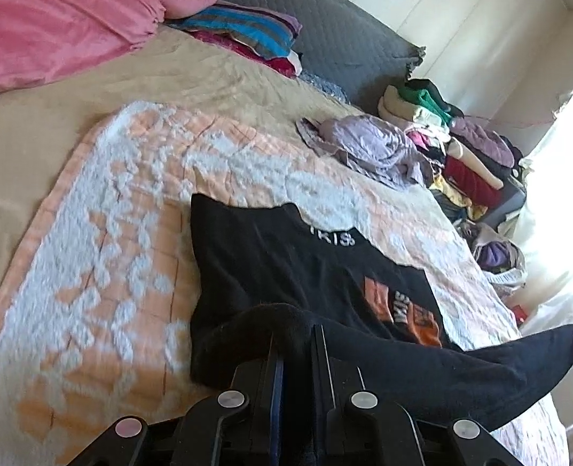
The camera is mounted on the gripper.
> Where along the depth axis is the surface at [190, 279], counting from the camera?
30.8 cm from the camera.
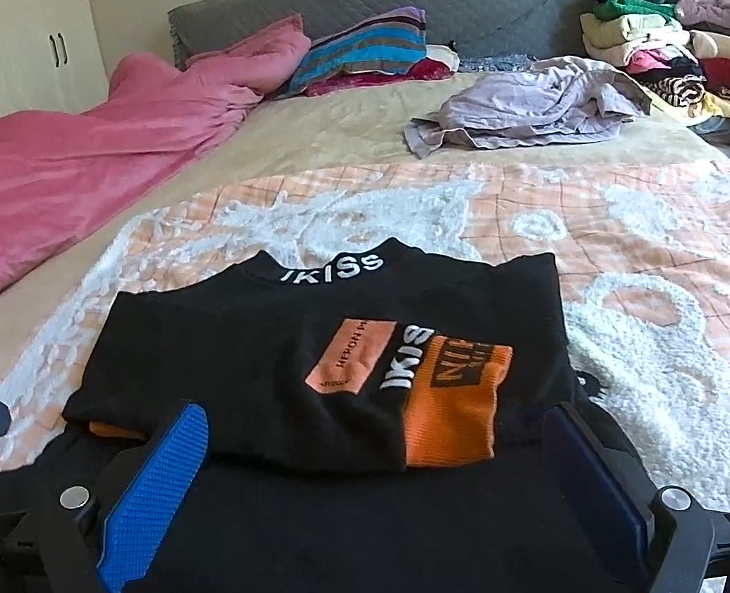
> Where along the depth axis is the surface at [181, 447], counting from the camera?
9.8 cm from the camera.
